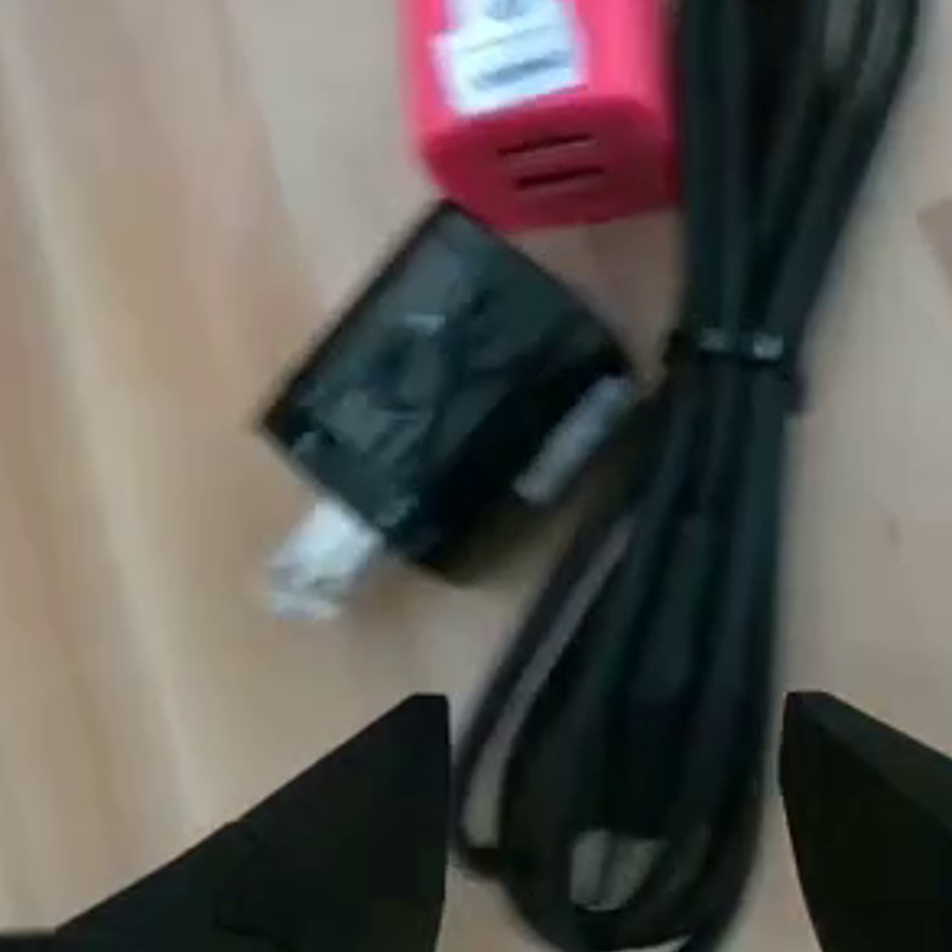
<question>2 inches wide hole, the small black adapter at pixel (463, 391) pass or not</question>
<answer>Yes.</answer>
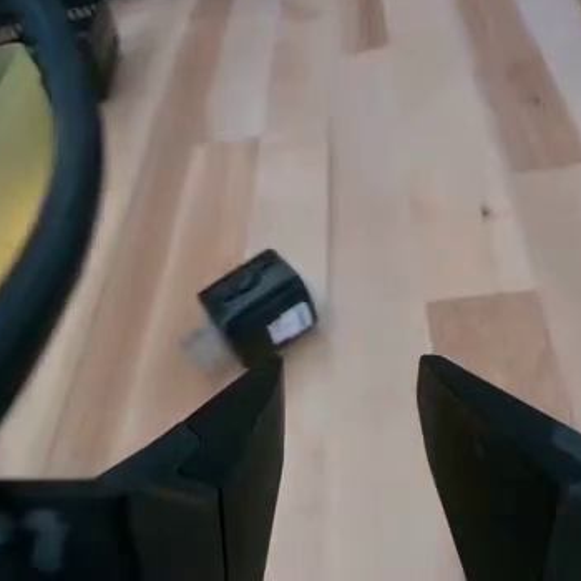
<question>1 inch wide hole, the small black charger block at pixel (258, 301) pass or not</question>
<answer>No.</answer>
